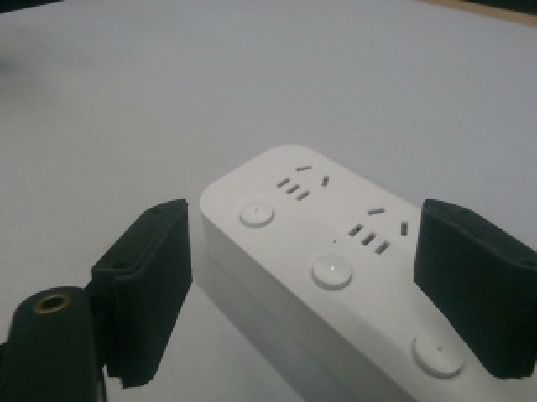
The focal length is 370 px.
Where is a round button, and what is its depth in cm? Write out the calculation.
Pixel: (331, 265)
Opposite edges: (312, 272), (351, 272)
Size in pixels = 351 - 312 = 39 px
True size ≈ 1.4 cm
Depth = focal length · true size / size in pixels = 370 · 1.4 / 39 = 13.3 cm
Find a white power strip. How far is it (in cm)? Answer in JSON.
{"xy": [311, 231], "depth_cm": 14.8}
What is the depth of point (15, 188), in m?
0.226
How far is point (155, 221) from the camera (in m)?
0.084
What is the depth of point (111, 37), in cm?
40.3
